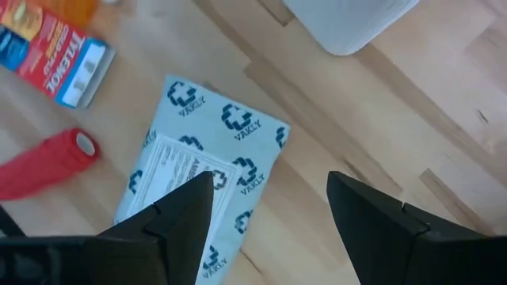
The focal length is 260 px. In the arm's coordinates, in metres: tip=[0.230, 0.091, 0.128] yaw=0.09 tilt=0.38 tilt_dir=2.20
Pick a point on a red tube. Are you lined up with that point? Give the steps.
Red tube: pixel (67, 153)
Going straight down, the gripper lands at: (292, 157)
Gap right in the image: about -0.213 m
Gap up in the image: about 0.003 m
Image right, in the arm's axes = (cos(yaw), sin(yaw)) = (cos(0.09), sin(0.09)) = (0.996, 0.090)
Image up, in the arm's axes = (-sin(yaw), cos(yaw)) = (-0.090, 0.996)
Move = gap right * image right + gap up * image up = -0.213 * (0.996, 0.090) + 0.003 * (-0.090, 0.996) = (-0.212, -0.016) m
Target = tip + move = (0.230, 0.091) + (-0.212, -0.016) = (0.018, 0.075) m
Distance to move = sqrt((-0.212)^2 + (-0.016)^2) = 0.213 m
Lined up (within 0.02 m)? 0.213 >= 0.02, so no
